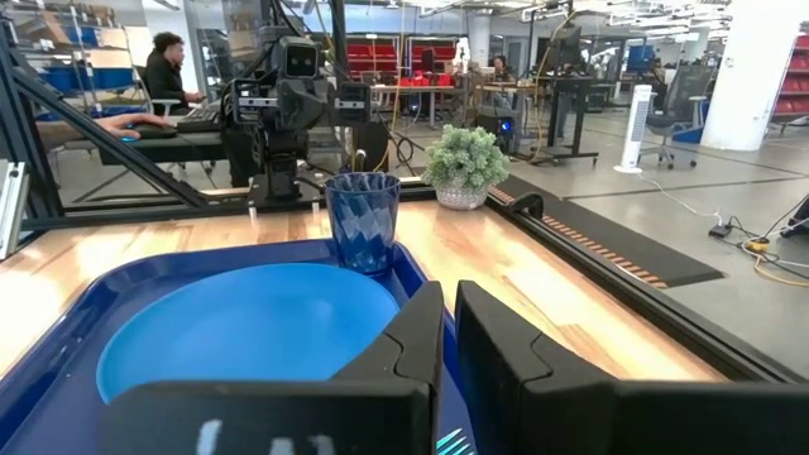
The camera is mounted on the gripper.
Q1. Now determine: the small green plant or the tray, which is farther from the camera?
A1. The small green plant

Q2. Tell me if the small green plant is wider than 200 millimeters.
A2. No

Q3. For the log: distance between the tray seen at (52, 405) and the small green plant seen at (468, 163)?
A3. Approximately 562 millimeters

